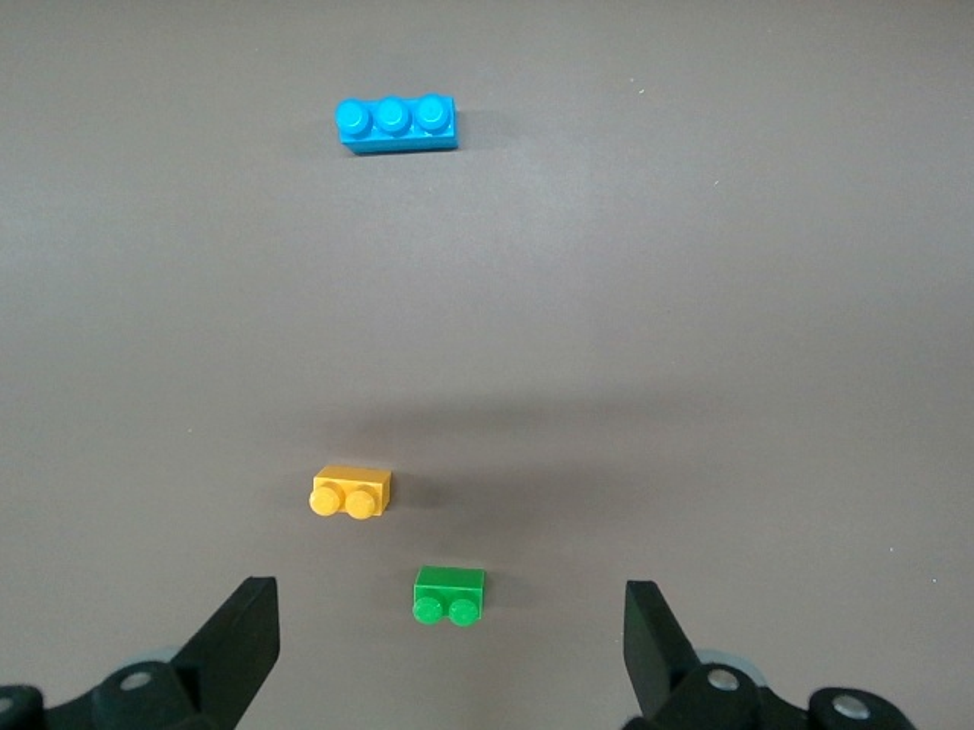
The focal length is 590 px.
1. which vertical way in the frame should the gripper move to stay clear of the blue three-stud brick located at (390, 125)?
down
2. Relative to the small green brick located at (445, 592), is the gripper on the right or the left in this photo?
right
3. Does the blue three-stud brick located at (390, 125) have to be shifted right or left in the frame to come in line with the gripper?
right
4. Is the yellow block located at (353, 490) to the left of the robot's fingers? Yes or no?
yes
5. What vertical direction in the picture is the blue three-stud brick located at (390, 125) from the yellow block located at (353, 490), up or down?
up
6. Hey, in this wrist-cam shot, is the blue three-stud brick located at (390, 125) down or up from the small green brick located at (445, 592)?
up
